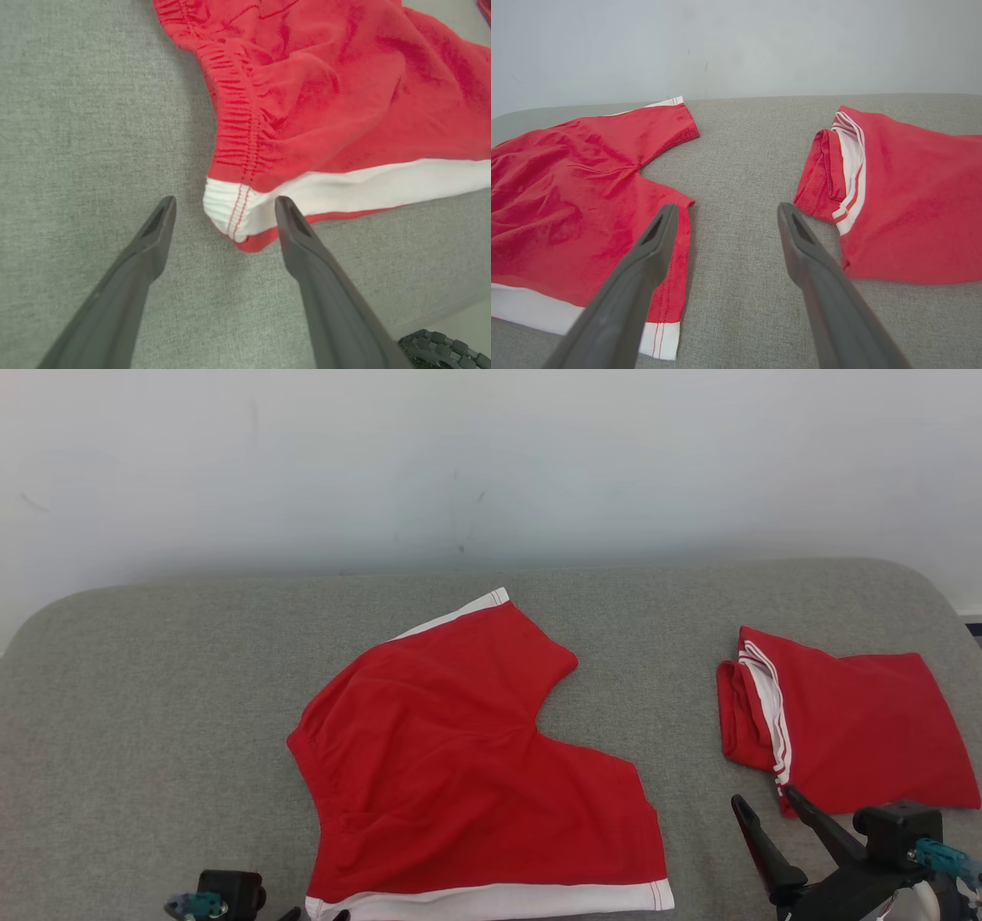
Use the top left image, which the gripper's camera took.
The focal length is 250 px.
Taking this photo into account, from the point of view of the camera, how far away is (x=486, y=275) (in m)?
0.18

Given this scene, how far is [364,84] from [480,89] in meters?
0.13

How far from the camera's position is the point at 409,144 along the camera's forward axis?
0.17 m

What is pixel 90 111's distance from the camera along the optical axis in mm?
106

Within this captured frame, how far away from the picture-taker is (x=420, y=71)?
0.18 metres

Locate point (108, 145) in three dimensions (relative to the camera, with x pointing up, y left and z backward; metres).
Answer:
(0.018, 0.063, -0.106)

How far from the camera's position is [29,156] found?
9.5 cm

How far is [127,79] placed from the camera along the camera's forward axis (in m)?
0.11

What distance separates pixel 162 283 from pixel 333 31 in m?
0.17

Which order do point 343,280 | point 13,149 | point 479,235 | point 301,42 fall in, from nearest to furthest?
1. point 343,280
2. point 13,149
3. point 301,42
4. point 479,235

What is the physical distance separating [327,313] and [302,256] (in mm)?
17

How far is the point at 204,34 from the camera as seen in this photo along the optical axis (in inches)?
4.86

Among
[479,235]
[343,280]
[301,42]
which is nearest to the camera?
[343,280]

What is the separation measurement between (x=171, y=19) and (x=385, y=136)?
0.14 m

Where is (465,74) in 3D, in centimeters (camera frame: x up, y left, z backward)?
(8.9, -17.8, -20.4)

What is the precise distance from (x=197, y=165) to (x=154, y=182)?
22 mm

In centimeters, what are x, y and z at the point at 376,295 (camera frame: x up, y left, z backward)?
(-6.3, -7.4, -14.7)

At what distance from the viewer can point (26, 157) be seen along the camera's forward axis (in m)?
0.09

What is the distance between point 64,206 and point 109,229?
21 mm

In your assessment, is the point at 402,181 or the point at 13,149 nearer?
the point at 13,149

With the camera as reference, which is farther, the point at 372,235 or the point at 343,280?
the point at 372,235

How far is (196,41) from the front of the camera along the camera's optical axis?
0.378 feet
